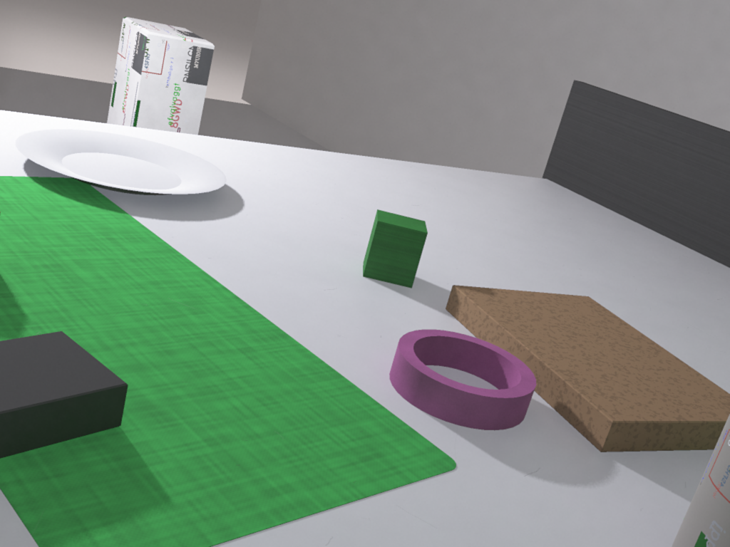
Find the depth of the box near (x=598, y=370).
0.64 m
What distance separates pixel (x=506, y=39) from the camera?
3.66 m
How far apart, point to point, are the block near (x=394, y=248) and pixel (x=693, y=502)?
0.37 m
From where the camera sits, does the block near (x=394, y=248) lie nearer than pixel (x=693, y=502)? Write 1 for yes and 0 for no.
0
Can you tell me which is farther away, pixel (x=58, y=147) or pixel (x=243, y=263)?
pixel (x=58, y=147)
If you measured straight from the box near (x=598, y=370) to pixel (x=58, y=147) with a ruler, what would you get?
0.58 m
Compute the depth of pixel (x=662, y=41) in camera coordinates.
3.04 m
